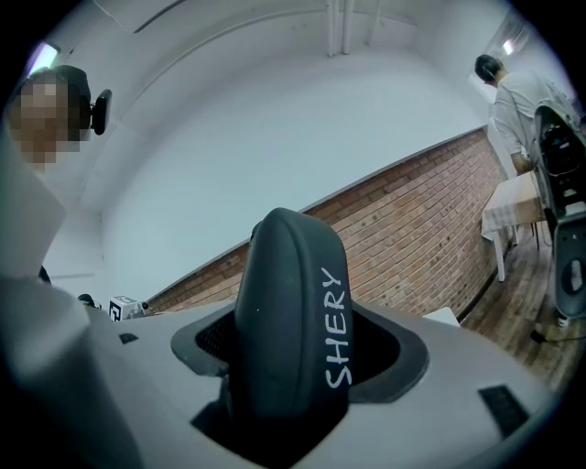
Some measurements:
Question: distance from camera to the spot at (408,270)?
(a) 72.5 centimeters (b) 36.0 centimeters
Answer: a

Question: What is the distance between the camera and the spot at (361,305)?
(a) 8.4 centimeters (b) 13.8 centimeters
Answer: a

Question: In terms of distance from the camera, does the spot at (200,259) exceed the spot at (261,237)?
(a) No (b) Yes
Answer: b

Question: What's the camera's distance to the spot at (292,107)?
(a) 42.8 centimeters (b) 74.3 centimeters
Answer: b

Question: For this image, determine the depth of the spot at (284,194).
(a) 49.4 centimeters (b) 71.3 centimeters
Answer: b

